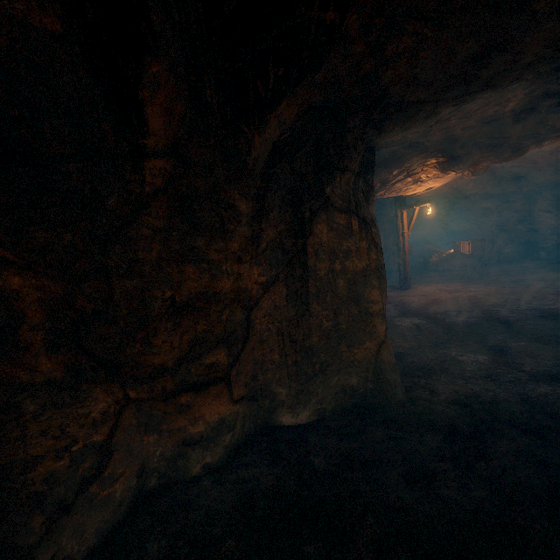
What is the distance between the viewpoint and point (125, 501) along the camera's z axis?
3070mm

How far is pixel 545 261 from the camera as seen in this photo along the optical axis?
59.7ft

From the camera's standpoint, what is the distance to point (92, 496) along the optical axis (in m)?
2.80

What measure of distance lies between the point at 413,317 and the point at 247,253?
7.74m

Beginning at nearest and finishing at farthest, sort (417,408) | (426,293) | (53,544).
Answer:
(53,544) → (417,408) → (426,293)

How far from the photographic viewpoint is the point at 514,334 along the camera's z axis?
698cm

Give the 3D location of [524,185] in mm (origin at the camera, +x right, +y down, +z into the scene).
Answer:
(14644, -5685, 16766)

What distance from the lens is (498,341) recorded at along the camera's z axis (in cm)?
669

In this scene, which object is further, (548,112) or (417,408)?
(548,112)

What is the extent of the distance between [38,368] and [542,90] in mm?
8916

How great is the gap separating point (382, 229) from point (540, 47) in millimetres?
18147

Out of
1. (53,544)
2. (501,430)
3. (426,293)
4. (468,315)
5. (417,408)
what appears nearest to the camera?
(53,544)

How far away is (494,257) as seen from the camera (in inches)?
795

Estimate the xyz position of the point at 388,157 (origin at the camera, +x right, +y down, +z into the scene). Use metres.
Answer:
(3.30, -3.70, 8.48)

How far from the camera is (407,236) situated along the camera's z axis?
45.8ft

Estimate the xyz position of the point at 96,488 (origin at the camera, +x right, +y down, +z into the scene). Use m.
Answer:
(-1.85, 2.10, 2.82)

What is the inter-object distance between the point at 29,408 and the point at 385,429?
4248mm

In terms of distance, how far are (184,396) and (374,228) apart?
417 cm

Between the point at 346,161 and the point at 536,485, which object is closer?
the point at 536,485

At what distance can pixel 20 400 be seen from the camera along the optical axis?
2.41 meters

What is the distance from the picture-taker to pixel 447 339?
23.7 ft

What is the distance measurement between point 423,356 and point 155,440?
18.3ft

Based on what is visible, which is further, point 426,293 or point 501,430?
point 426,293
